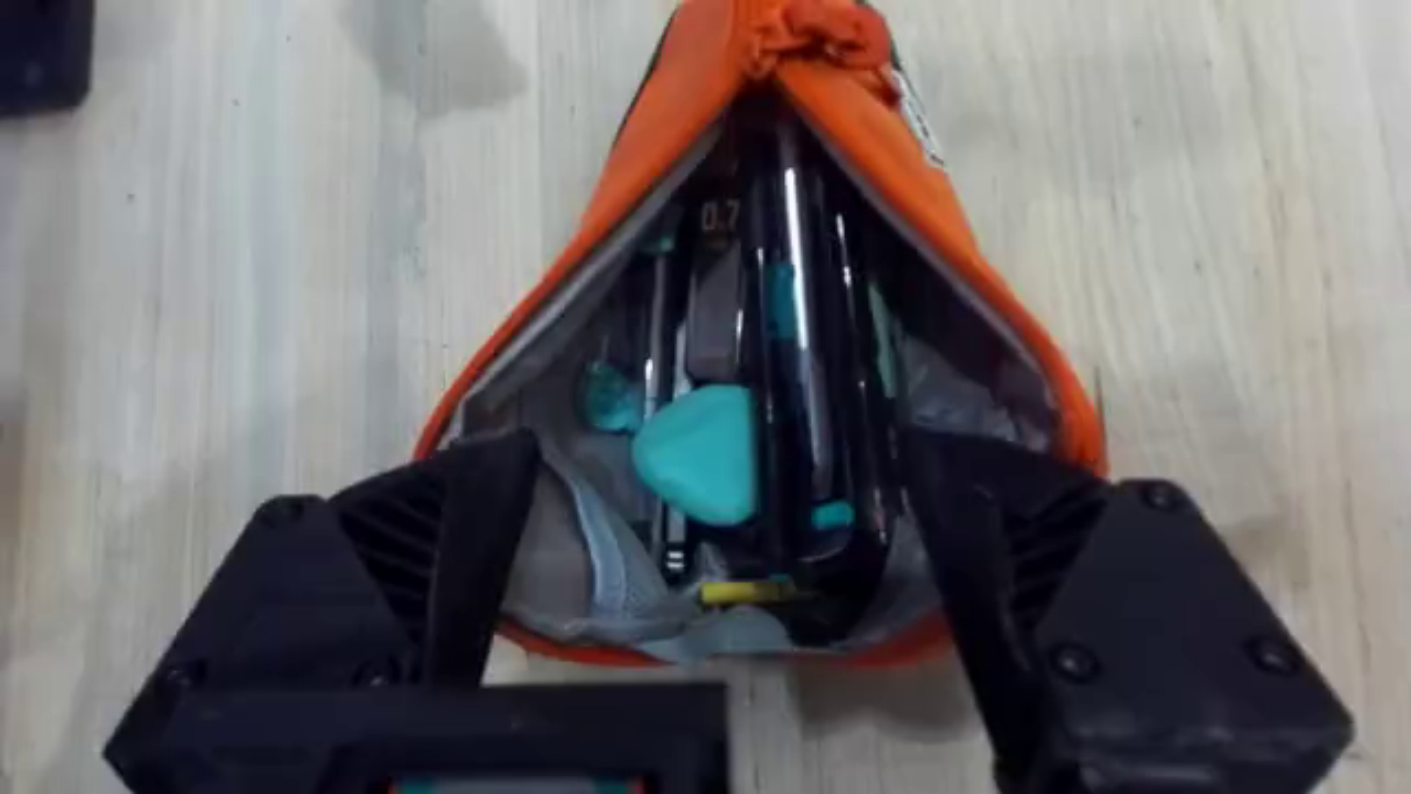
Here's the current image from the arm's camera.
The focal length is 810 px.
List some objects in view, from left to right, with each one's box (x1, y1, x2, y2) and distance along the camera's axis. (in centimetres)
1. black plastic object: [106, 432, 728, 794]; 9.0 cm
2. orange pencil case: [414, 0, 1105, 666]; 22.1 cm
3. yellow plastic object: [699, 580, 798, 607]; 23.7 cm

